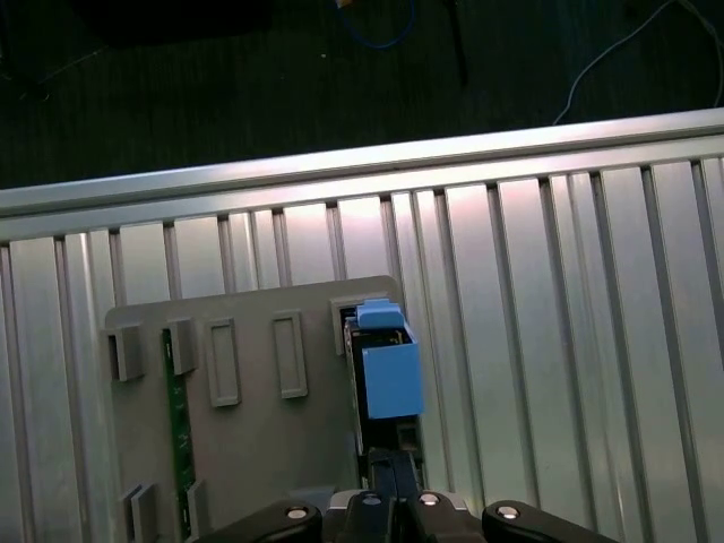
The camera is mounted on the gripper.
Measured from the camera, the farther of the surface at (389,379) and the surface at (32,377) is the surface at (32,377).
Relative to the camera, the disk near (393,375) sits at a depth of six inches.
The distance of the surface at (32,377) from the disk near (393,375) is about eleven inches.
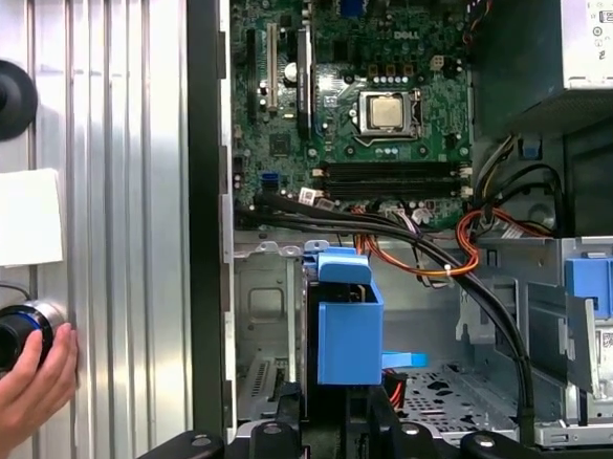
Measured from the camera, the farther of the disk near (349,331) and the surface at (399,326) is the surface at (399,326).
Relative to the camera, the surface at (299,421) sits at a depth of five inches.
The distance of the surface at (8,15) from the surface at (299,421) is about twenty-one inches.
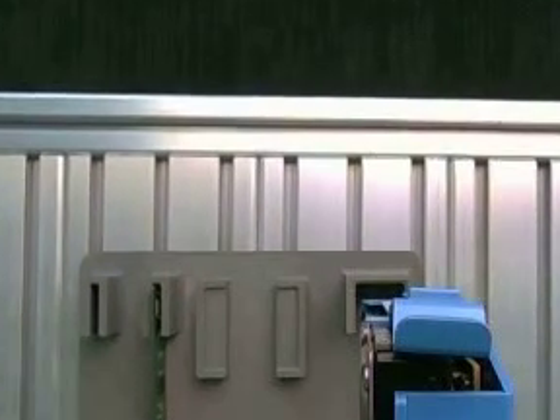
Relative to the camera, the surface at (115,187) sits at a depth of nineteen inches.
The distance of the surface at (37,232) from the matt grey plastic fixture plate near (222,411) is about six inches.
